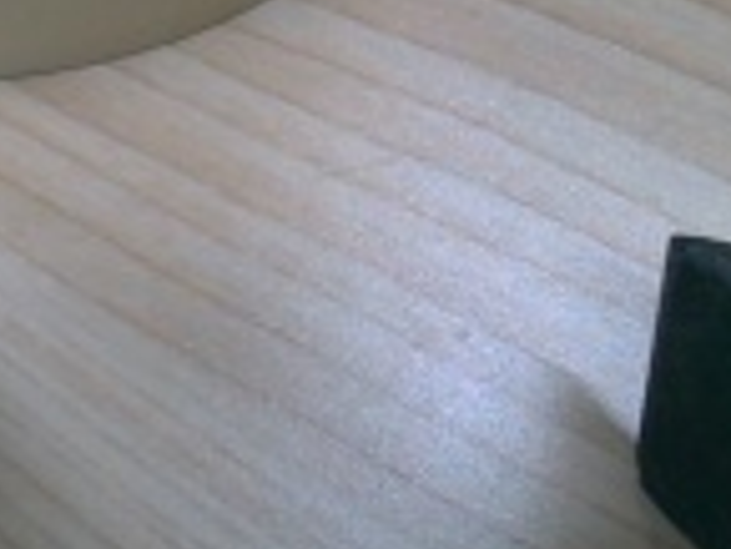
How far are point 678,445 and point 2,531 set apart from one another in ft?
0.187

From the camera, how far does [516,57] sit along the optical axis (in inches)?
5.10

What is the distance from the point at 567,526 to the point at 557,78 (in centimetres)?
5.1

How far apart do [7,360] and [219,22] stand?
4.7 cm

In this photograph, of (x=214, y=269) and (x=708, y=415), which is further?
(x=214, y=269)

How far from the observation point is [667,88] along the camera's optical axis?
13.1 cm

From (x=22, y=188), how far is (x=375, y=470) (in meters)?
0.046

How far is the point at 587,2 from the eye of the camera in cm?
13.5

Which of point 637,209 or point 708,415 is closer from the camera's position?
point 708,415

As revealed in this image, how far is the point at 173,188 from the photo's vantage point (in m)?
0.114

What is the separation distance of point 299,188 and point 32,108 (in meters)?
0.031

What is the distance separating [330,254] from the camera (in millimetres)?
114

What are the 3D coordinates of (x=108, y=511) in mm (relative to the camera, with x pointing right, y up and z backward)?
(-23, -22, -98)

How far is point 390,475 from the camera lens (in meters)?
0.105

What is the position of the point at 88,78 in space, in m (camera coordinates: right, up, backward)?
(-0.031, 0.022, -0.119)

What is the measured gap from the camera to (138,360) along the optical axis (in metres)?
0.105

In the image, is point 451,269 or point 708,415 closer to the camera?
point 708,415

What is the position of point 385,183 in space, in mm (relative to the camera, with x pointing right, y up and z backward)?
(2, 10, -119)

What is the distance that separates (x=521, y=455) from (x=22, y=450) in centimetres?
4.7

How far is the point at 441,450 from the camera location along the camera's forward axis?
0.350ft

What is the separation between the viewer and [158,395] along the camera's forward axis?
0.342 ft
